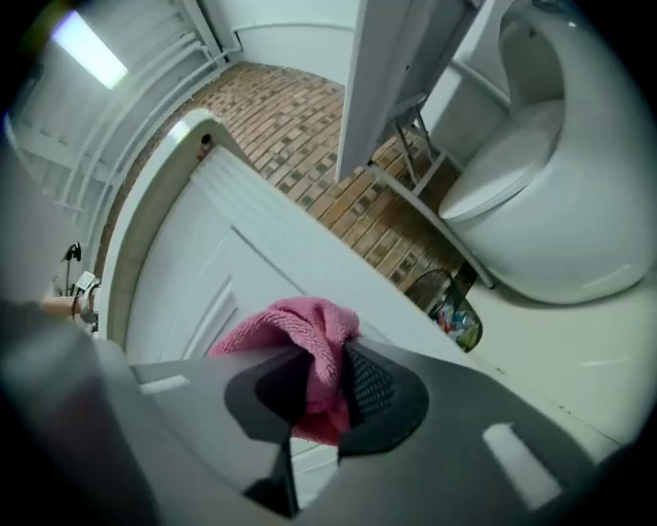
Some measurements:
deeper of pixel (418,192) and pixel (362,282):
Pixel (418,192)
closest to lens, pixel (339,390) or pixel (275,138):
Pixel (339,390)
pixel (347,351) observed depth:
91mm
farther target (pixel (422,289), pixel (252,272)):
Pixel (422,289)
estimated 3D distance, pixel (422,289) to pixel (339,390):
605mm
